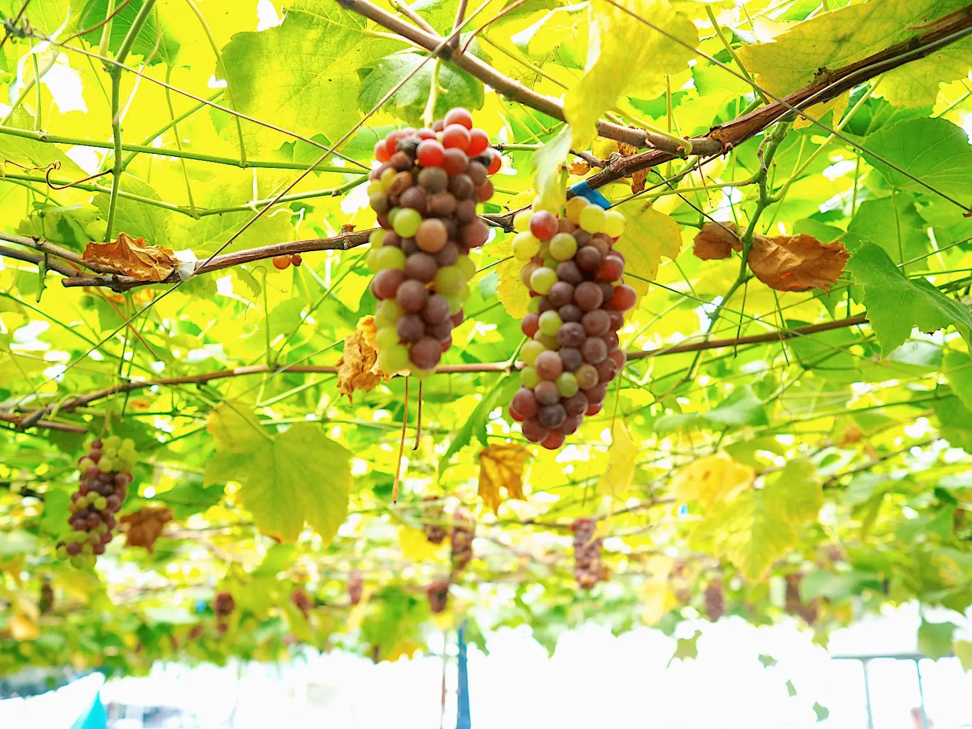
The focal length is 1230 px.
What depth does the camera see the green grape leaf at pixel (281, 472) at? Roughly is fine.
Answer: about 1.12m
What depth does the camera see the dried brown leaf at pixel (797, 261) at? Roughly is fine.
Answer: about 0.87m
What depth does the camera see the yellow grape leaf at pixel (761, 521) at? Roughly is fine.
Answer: about 1.41m
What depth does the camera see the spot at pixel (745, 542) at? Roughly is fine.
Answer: about 1.42m
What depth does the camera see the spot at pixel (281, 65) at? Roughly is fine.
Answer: about 0.78m
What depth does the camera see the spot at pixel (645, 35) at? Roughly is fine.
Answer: about 0.63m
